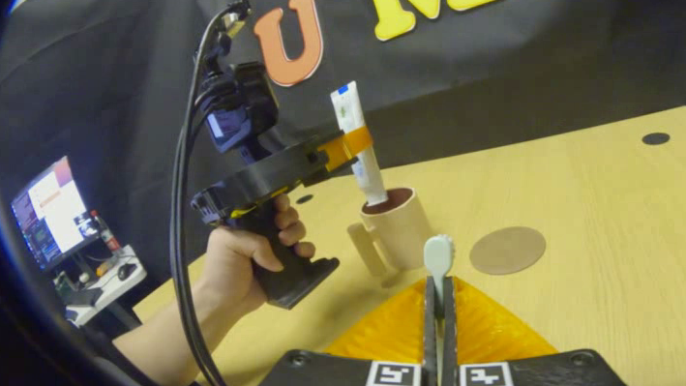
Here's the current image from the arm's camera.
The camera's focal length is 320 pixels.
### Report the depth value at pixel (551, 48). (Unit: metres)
around 0.420 m

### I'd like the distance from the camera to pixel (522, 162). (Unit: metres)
around 0.497 m

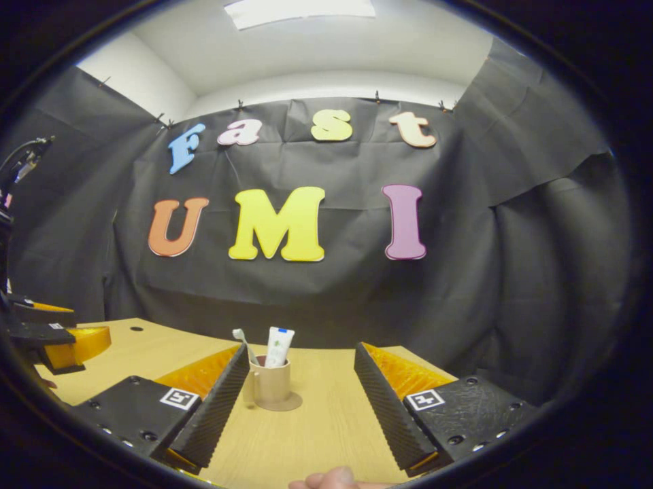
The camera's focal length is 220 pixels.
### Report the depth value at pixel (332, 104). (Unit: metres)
around 0.958 m

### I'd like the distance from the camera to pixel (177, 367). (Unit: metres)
around 0.355 m

